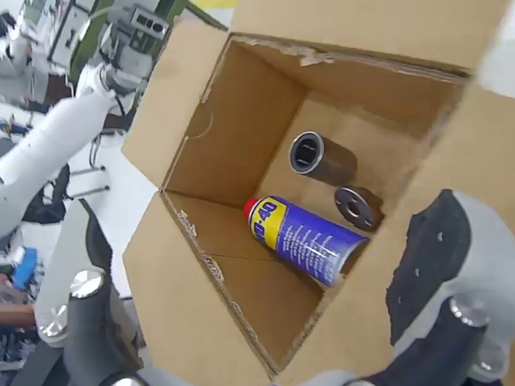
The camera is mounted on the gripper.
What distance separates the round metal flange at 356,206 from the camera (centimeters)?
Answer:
34.8cm
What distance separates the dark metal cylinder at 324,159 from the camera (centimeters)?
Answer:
35.4cm
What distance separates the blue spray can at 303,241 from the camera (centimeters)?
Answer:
34.6cm
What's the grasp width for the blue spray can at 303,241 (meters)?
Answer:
0.065m
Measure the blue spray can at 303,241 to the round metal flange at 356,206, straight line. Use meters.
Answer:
0.070m
